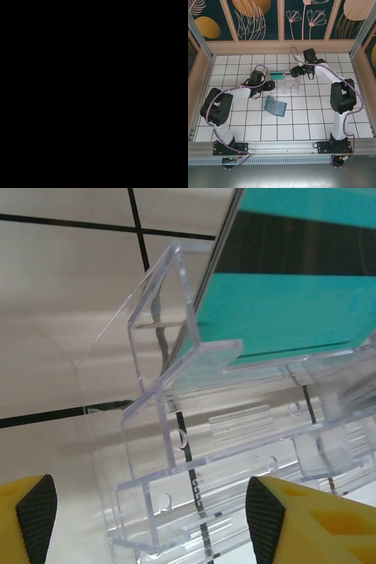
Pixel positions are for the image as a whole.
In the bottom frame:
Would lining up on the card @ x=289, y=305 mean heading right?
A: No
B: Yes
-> B: Yes
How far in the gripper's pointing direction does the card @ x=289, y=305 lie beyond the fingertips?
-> 12 mm
